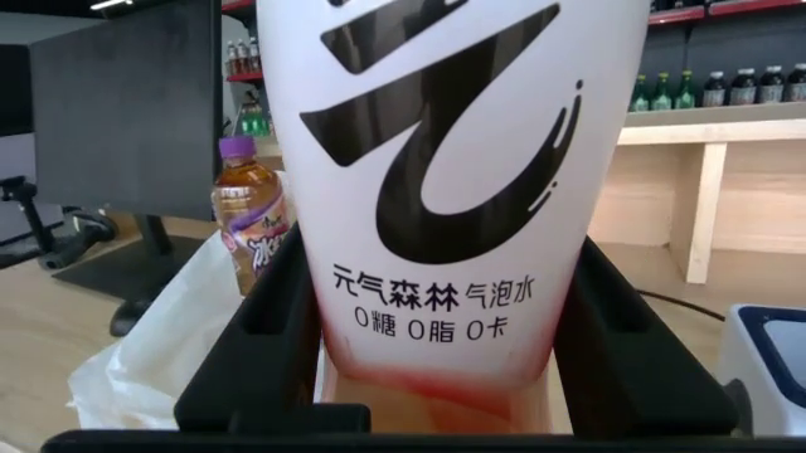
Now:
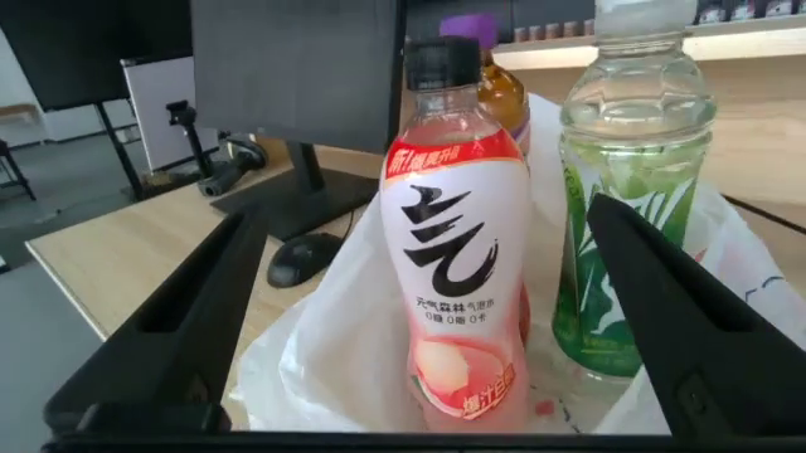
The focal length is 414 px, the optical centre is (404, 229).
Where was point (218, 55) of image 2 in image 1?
[63, 140]
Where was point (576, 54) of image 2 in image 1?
hidden
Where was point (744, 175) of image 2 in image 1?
hidden
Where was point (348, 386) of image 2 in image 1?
[163, 381]
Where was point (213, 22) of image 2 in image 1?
[58, 111]
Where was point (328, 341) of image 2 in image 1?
[148, 352]
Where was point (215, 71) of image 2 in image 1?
[60, 153]
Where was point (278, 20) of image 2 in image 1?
[121, 117]
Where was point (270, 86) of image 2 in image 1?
[114, 168]
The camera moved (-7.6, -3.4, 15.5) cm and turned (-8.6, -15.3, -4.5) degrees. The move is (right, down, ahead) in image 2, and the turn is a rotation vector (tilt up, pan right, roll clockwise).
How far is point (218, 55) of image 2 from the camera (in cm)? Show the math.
In image 1: (63, 140)
Lens distortion: small
With the camera's turn undone = (63, 140) rotated by (8.6, 15.3, 4.5) degrees = (217, 72)
Disparity in y = 72 - 55 = 17 px
Pixels from centre = 72 - 229 = -157 px
Depth = (focal length × move down - pixels from centre × move ahead) / disparity = (414 × (-3.4) - (-157) × 15.5) / 17 = (-1407.6 - (-2433.5)) / 17 = 1025.9 / 17 = 60.3 cm
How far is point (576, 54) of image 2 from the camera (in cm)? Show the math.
In image 1: hidden, so can't triangulate
Depth ≈ 39.2 cm
